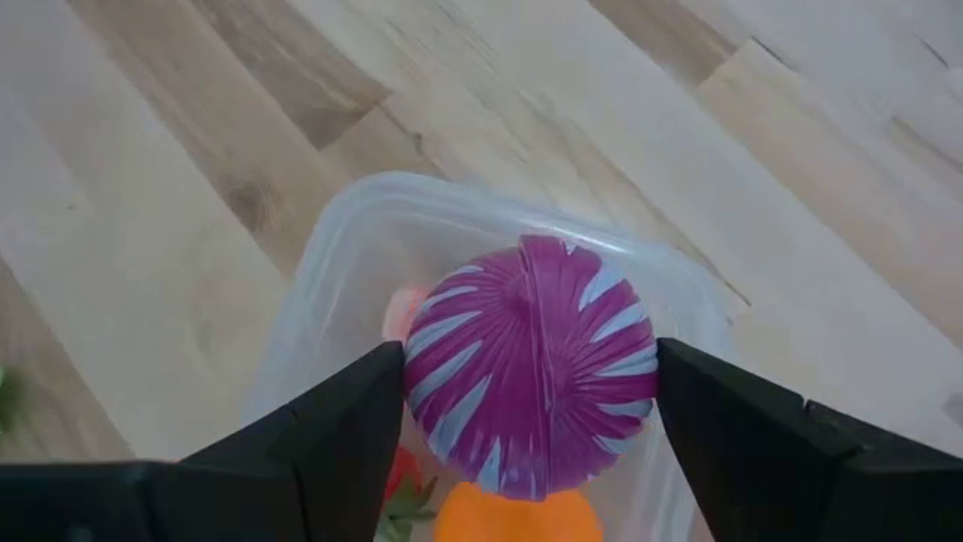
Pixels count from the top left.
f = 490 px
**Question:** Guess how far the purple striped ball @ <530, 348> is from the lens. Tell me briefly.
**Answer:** The purple striped ball @ <530, 348> appears at a camera distance of 9.1 cm.

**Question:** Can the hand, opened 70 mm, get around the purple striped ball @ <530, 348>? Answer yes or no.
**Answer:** Yes

